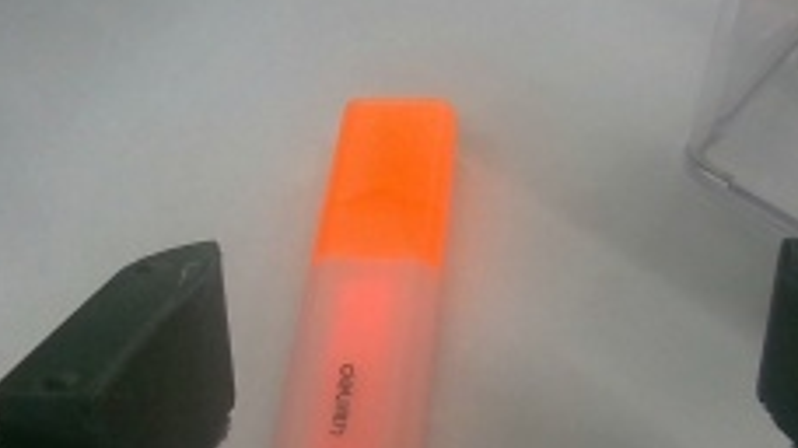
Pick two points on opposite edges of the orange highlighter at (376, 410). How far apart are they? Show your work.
Real size: about 2.4 cm
Edge pixels: (287, 400), (429, 416)
Apparent size = sqrt((429 - 287)^2 + (416 - 400)^2) = 143 px
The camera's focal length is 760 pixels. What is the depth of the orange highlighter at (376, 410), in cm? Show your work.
Depth = focal length * real size / apparent size = 760 * 2.4 / 143 = 12.8 cm
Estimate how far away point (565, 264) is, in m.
0.152
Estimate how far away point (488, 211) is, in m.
0.160
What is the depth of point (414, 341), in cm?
13.2
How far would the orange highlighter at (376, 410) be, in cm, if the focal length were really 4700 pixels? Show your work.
Depth = focal length * real size / apparent size = 4700 * 2.4 / 143 = 78.9 cm
